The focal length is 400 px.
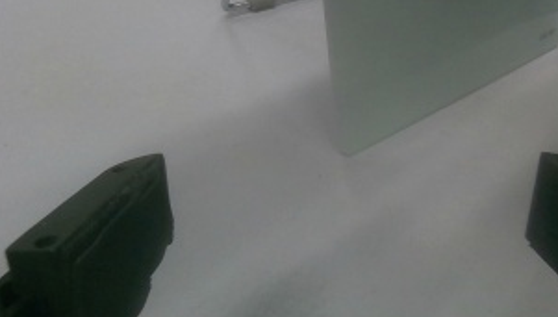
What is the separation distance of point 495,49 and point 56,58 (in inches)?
10.14

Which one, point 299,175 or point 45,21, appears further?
point 45,21

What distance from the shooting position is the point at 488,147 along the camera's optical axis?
206 millimetres

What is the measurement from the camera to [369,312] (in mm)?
146

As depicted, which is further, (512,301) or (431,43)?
(431,43)

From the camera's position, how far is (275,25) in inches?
10.86

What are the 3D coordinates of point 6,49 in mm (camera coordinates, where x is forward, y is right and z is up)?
(237, -154, 62)

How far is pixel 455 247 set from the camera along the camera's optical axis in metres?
0.165

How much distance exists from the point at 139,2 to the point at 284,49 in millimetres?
110

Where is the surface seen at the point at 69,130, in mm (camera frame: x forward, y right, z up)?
(199, -99, 13)

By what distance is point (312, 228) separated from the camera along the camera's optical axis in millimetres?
168

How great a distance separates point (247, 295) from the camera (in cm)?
14.8

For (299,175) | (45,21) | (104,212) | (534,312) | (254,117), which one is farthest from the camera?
(45,21)

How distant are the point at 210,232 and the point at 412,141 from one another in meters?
0.112

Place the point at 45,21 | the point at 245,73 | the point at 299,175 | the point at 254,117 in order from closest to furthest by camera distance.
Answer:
the point at 299,175
the point at 254,117
the point at 245,73
the point at 45,21

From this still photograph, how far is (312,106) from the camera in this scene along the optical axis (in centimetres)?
22.1

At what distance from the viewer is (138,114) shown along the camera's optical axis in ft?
0.687

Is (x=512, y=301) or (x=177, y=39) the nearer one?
(x=512, y=301)

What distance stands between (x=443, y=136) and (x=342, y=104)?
0.068 m

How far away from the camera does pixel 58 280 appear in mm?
60

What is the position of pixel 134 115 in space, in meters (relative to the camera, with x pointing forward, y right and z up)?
(0.208, -0.072, 0.022)

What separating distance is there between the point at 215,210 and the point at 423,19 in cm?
13.2

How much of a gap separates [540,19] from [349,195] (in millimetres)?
192
